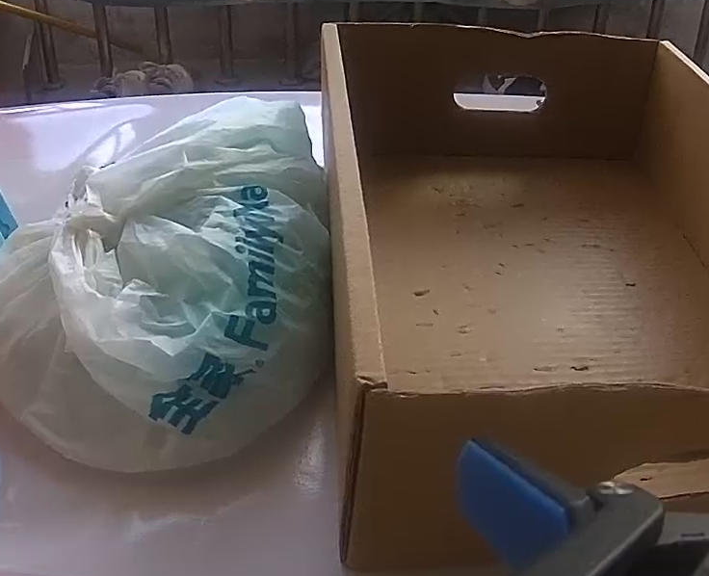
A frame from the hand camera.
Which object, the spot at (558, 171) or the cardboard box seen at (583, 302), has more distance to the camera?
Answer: The spot at (558, 171)
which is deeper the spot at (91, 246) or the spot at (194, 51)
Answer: The spot at (194, 51)
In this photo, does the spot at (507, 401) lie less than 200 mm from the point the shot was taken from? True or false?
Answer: False
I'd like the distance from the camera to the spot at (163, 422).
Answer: 335 mm
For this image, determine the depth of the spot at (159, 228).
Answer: 374 mm
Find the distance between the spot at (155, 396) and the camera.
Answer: 334 mm
